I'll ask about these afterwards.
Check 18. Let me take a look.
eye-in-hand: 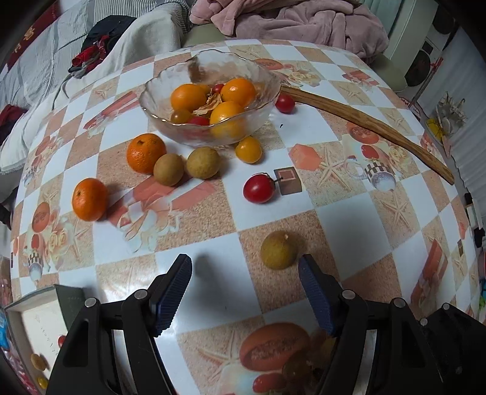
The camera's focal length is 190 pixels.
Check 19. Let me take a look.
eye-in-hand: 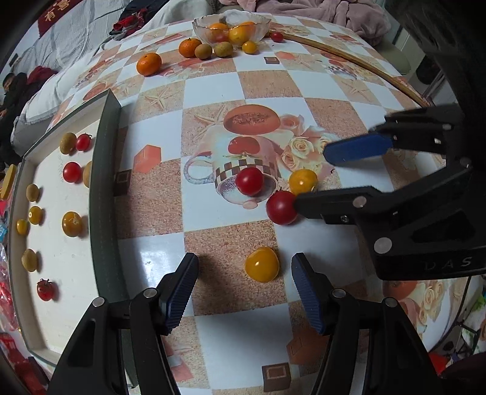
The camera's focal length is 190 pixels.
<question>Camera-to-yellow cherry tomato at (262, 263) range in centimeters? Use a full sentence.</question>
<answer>The distance between the lens and the yellow cherry tomato at (262, 263) is 10.9cm.</answer>
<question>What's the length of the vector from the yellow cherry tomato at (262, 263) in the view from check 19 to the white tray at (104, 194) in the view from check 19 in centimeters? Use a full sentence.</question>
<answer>distance from the yellow cherry tomato at (262, 263) in the view from check 19 to the white tray at (104, 194) in the view from check 19 is roughly 13.6cm</answer>
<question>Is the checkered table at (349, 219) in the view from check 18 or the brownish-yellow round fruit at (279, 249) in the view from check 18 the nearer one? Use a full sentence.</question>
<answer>Comparing the checkered table at (349, 219) in the view from check 18 with the brownish-yellow round fruit at (279, 249) in the view from check 18, the nearer to the camera is the brownish-yellow round fruit.</answer>
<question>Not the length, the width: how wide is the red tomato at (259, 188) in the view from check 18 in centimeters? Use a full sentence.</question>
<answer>The physical width of the red tomato at (259, 188) in the view from check 18 comes out to 2.3cm.</answer>
